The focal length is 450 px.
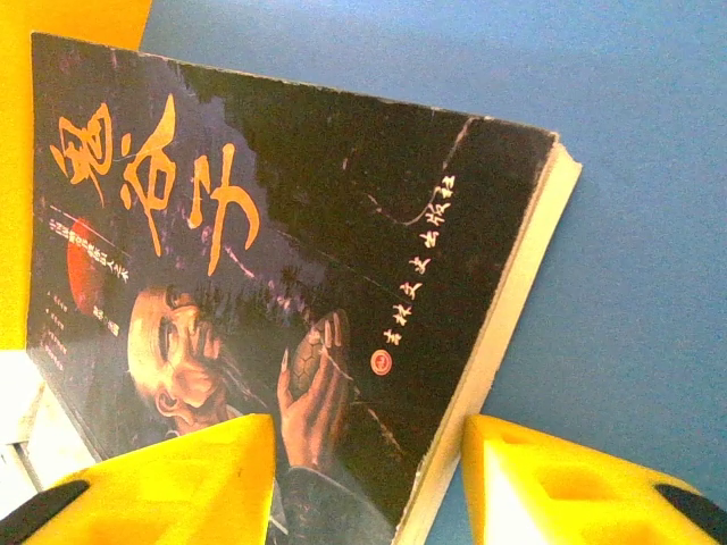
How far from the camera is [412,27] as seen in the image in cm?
11.8

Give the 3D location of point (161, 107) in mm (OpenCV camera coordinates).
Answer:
(-66, -52, 141)

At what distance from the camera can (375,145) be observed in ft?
0.316

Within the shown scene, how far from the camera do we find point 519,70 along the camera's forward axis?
99 mm

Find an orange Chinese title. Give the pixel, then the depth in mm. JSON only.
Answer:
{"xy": [251, 210], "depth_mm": 120}

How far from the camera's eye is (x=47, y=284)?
0.641 ft

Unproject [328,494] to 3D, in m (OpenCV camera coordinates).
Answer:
(-0.008, 0.047, 0.092)

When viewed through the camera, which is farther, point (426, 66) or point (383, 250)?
point (426, 66)

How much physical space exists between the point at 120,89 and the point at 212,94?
0.050m

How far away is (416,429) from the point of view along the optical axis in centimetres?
8.1

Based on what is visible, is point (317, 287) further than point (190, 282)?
No

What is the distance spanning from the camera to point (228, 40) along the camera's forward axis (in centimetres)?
16.8

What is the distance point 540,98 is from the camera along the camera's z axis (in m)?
0.096

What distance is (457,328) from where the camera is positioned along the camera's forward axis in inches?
3.17

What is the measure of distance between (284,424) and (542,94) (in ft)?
0.305

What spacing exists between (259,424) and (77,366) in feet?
0.446

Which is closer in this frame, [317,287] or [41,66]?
[317,287]
